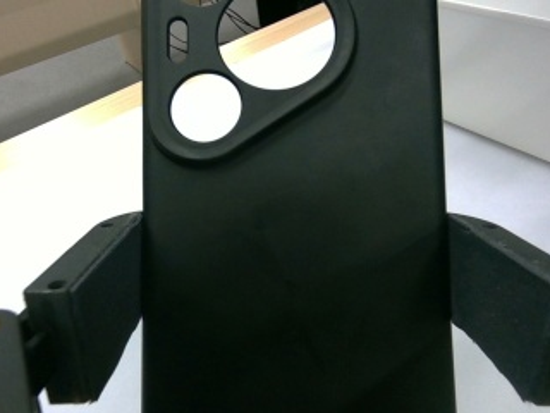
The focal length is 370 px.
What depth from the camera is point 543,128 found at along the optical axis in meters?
0.26

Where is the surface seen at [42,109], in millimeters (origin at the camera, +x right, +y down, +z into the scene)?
(-1144, -478, 1780)

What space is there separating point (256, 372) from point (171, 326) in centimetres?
2.3

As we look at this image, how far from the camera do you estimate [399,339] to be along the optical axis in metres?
0.09

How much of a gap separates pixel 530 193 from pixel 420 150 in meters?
0.22

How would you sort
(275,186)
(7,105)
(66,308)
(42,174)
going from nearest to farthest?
(66,308)
(275,186)
(42,174)
(7,105)

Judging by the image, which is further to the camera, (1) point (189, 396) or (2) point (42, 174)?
(2) point (42, 174)

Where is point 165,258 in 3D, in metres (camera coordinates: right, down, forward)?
(-0.025, 0.012, 0.086)

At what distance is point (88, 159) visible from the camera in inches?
13.04

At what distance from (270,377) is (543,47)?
26.0cm

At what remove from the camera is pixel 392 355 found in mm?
86

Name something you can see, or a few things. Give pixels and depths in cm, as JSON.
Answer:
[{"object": "phone case", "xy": [293, 258], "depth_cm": 8.7}]

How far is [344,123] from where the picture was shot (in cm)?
8.6

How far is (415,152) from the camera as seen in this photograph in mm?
87

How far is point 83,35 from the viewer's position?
142.3 cm

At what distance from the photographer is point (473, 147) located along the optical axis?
11.78 inches

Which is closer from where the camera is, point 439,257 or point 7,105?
point 439,257

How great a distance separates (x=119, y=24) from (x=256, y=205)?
5.594 ft
